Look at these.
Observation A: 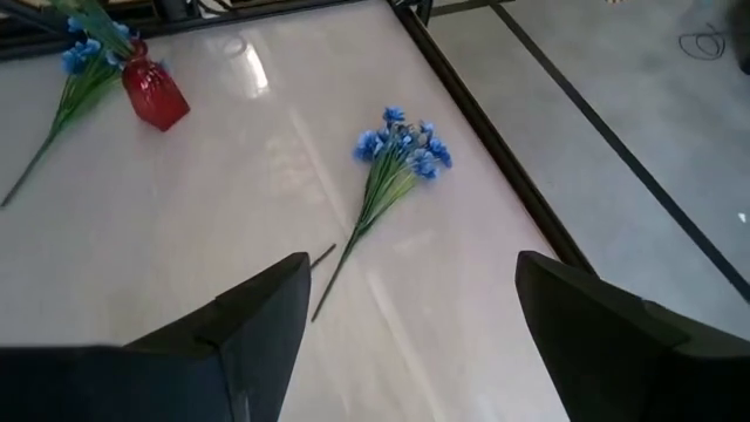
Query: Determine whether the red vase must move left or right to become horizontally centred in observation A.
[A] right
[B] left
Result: A
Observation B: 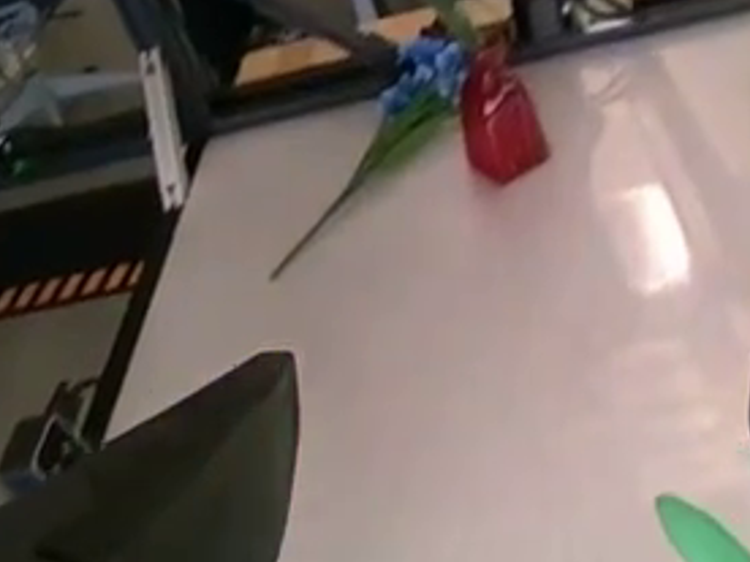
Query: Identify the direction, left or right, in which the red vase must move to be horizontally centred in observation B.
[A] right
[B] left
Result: B
